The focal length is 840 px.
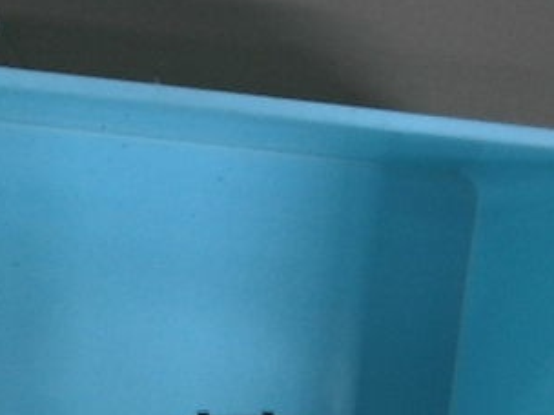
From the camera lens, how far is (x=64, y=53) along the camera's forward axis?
0.28 m

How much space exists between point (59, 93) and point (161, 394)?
0.14 m

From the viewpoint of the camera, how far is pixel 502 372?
0.28 metres

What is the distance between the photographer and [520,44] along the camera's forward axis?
304 millimetres

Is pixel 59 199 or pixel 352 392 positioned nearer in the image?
pixel 59 199

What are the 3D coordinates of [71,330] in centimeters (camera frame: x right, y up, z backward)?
(-7.0, -4.2, -28.3)

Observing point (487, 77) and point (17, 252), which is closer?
point (17, 252)

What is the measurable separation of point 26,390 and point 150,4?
0.14 meters

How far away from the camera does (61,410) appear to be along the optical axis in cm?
28.4

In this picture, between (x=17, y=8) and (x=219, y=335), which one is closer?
(x=17, y=8)

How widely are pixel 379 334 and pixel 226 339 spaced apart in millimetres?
54

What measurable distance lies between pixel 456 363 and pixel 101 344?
0.413 ft

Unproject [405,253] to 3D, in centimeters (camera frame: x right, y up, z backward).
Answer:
(4.4, -1.6, -30.2)

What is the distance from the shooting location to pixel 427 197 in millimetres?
302

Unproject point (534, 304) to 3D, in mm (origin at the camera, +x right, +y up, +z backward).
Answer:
(79, -30, -271)

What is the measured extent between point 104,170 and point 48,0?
5.9 cm

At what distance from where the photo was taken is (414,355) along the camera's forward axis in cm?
30.6

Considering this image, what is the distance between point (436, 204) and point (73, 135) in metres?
0.13

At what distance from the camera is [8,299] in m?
0.28

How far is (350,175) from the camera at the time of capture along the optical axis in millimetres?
296

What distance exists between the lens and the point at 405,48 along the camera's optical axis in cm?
29.7
